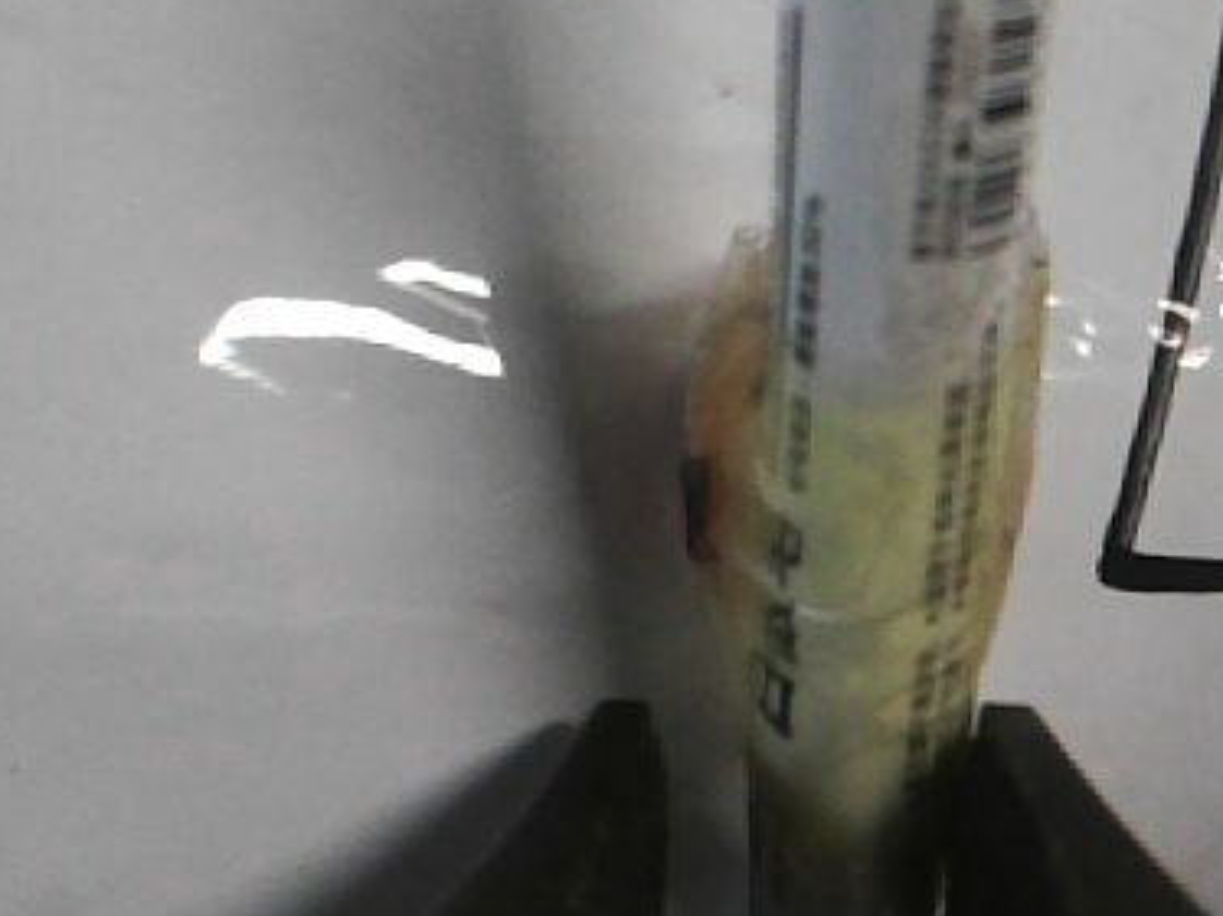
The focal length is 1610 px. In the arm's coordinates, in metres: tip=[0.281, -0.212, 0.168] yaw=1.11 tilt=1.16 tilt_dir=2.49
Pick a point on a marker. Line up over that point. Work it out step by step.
Marker: at (904, 299)
Spot straight below the gripper: (817, 822)
Offset right in the image ≈ -0.016 m, ignoring height (the point only appears right of the landing spot because of the viewpoint)
Offset up in the image ≈ 0.007 m
Image right, in the arm's axes = (cos(yaw), sin(yaw)) = (cos(1.11), sin(1.11)) = (0.445, 0.896)
Image up, in the arm's axes = (-sin(yaw), cos(yaw)) = (-0.896, 0.445)
Move = offset right × image right + offset up × image up = -0.016 × (0.445, 0.896) + 0.007 × (-0.896, 0.445) = (-0.013, -0.011) m
New position = tip + move = (0.281, -0.212) + (-0.013, -0.011) = (0.268, -0.223) m
Distance to move = √((-0.013)² + (-0.011)²) = 0.017 m
Already lined up (within 0.02 m)? 0.017 < 0.02, so yes
